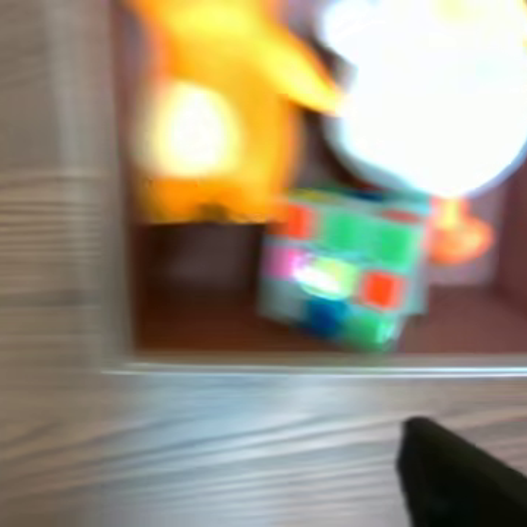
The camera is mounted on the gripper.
Operator: Cutting a strip off one side of this photo to lose the colourful puzzle cube near x=346, y=240 but keep the orange plush animal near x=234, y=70, which side should I cut, left or right?
Robot: right
Operator: To slide the colourful puzzle cube near x=346, y=240 toward the orange plush animal, which way should I push it, right or left, from the camera's view?
Robot: left
